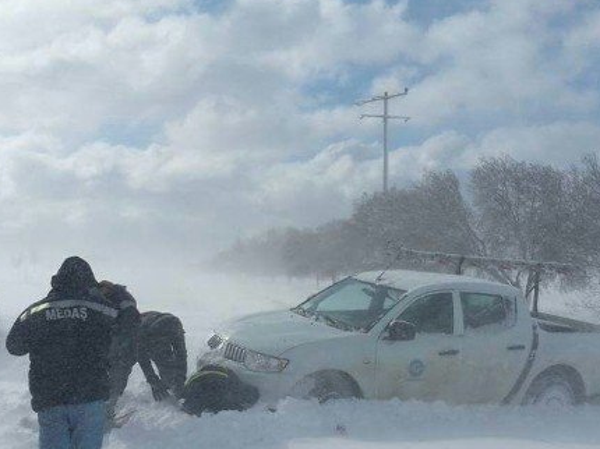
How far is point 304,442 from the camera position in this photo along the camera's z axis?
5.73 m

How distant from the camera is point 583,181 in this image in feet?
82.4

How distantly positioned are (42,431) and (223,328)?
3.77 m

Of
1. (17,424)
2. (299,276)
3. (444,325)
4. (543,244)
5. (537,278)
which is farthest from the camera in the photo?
(299,276)

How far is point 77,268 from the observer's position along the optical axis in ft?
14.6

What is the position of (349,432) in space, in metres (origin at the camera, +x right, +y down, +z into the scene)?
(0.45, 1.89, 6.15)

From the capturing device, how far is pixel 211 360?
732cm

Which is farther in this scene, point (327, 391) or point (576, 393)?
point (576, 393)

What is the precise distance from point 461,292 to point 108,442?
166 inches

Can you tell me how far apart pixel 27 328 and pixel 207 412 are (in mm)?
2482

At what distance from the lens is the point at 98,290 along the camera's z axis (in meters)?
4.54

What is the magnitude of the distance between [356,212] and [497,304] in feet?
99.8

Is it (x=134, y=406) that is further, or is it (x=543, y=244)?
(x=543, y=244)

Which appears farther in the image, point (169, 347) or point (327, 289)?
point (327, 289)

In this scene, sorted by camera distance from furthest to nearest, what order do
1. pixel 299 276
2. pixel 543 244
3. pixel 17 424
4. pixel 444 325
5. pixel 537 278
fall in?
pixel 299 276
pixel 543 244
pixel 537 278
pixel 444 325
pixel 17 424

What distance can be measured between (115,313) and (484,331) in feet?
15.6

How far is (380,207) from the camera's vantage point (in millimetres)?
33228

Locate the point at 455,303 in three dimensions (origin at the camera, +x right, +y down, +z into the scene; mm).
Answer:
(1770, 898, 7793)

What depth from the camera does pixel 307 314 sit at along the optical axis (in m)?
8.23

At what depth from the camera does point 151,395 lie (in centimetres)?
741

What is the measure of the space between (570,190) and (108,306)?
23.7m

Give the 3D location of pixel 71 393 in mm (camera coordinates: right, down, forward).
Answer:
(-1411, 1048, 4186)

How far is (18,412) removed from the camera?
272 inches
